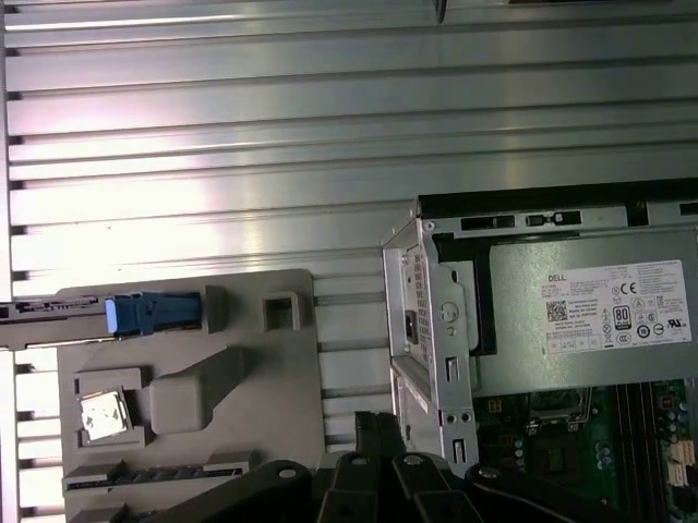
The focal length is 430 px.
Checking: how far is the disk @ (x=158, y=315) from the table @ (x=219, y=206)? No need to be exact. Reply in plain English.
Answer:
It comes to 14 cm.
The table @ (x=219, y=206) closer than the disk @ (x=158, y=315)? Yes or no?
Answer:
no
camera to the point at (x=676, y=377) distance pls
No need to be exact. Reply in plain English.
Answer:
It's 22 cm away.
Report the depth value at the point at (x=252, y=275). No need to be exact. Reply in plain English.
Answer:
About 37 cm.
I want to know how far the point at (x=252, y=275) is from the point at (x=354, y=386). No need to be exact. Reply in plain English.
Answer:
13 cm or so.
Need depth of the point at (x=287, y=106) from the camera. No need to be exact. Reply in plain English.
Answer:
The depth is 38 cm.
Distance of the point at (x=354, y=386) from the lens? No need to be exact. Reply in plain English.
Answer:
About 37 cm from the camera.
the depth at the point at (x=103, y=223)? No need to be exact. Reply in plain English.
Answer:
It's roughly 37 cm from the lens.
